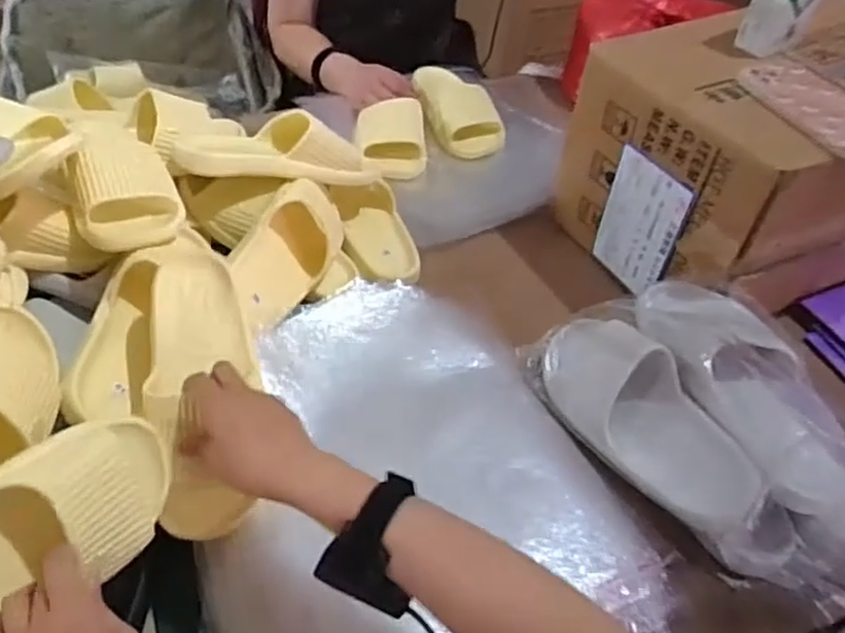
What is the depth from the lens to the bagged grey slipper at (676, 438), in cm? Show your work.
Opposite edges: (555, 330), (787, 563)
Physical size across the view ≈ 31.1 cm
Size in pixels = √((787 − 555)² + (563 − 330)²) = 329 px
Focal length ≈ 700 px
Distance from the camera = focal length × physical size / size in pixels = 700 × 31.1 / 329 = 66.2 cm
